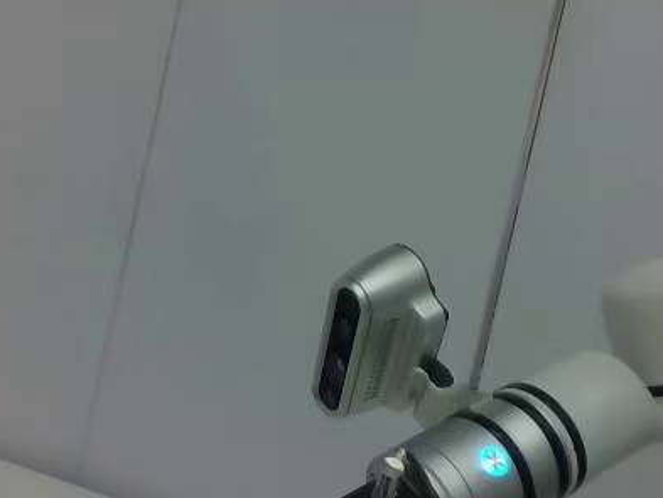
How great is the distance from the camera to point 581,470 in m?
0.538

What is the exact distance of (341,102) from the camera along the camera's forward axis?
95.3cm

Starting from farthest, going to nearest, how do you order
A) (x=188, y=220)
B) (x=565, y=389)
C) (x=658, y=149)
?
(x=188, y=220) > (x=658, y=149) > (x=565, y=389)

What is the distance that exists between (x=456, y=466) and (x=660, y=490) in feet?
1.235

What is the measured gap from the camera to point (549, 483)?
1.731ft

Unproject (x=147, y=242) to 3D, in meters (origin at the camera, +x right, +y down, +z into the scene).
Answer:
(-0.182, -0.007, 1.010)

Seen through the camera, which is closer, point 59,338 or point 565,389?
point 565,389

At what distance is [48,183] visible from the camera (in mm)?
1058

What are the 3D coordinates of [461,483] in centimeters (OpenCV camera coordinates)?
(6.3, 11.5, 50.5)

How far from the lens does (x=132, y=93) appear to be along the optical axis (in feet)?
3.392

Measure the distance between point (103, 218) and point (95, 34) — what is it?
191 millimetres

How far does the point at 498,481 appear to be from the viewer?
51.3 centimetres

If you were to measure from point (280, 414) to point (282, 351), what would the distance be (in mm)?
58

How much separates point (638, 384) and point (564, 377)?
0.041m

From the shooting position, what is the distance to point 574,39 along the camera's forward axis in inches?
34.84

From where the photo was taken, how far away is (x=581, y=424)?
0.543 metres

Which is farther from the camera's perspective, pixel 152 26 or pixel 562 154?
pixel 152 26

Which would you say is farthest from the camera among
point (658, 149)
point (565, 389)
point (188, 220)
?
point (188, 220)

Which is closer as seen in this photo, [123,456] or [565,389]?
[565,389]

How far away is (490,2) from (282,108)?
20.8cm

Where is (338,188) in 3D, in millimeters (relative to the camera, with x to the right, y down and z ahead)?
(6, -56, 945)

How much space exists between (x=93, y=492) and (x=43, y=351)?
0.503ft

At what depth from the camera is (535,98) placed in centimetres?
89.1
